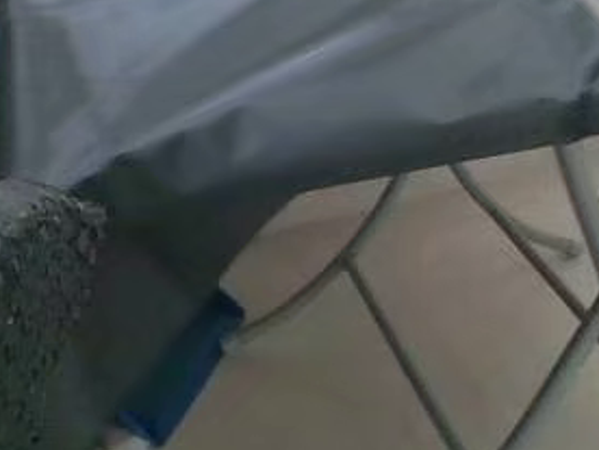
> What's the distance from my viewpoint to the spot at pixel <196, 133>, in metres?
About 0.27 metres
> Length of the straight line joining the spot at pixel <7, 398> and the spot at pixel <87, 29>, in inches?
About 11 inches
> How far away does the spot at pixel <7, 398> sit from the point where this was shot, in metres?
About 0.08 metres
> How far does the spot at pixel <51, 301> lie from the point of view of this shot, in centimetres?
About 9 centimetres
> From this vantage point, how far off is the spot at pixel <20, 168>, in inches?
About 10 inches
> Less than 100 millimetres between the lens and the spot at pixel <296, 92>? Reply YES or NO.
NO
